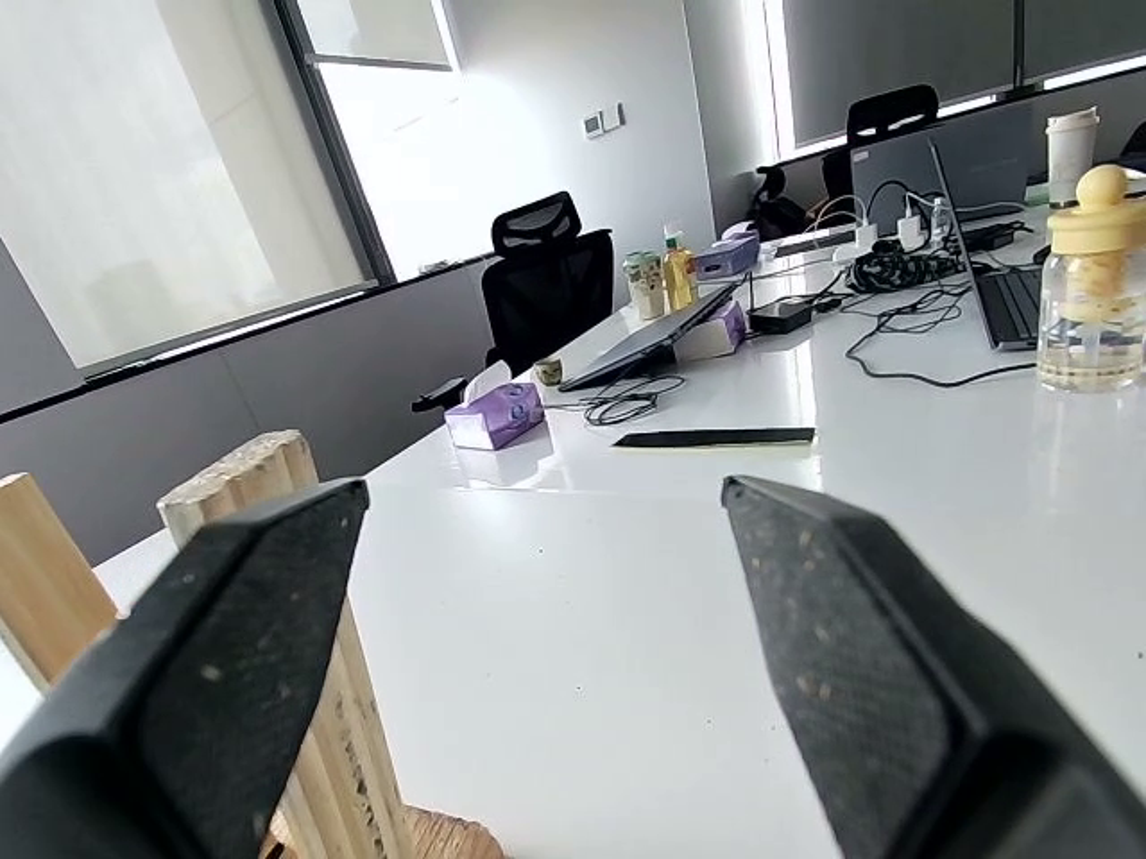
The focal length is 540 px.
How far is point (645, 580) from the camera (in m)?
0.418
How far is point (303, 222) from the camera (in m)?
1.793
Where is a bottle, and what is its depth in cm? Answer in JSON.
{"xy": [1096, 269], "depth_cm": 45.5}
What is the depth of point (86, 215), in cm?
132.0
